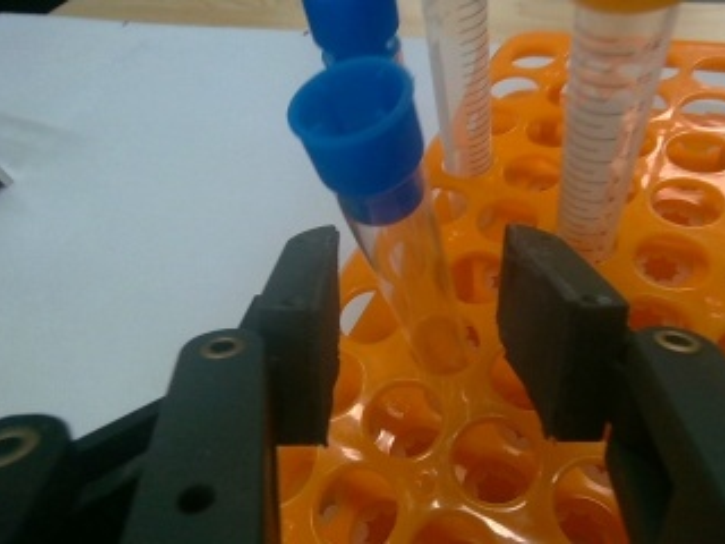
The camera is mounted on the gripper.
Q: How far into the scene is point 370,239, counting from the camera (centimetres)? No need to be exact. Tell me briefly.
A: The camera sees point 370,239 at a depth of 7 centimetres.
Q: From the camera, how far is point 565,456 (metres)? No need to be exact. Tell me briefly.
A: Point 565,456 has a depth from the camera of 0.10 metres.
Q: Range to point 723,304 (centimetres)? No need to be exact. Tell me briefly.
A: From where the picture was taken, point 723,304 is about 11 centimetres away.
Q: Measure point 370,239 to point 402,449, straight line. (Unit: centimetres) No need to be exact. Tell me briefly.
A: The distance separating point 370,239 and point 402,449 is roughly 6 centimetres.
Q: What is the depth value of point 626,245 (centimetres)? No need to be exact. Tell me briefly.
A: Relative to the camera, point 626,245 sits at a depth of 13 centimetres.
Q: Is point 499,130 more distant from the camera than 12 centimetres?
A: yep
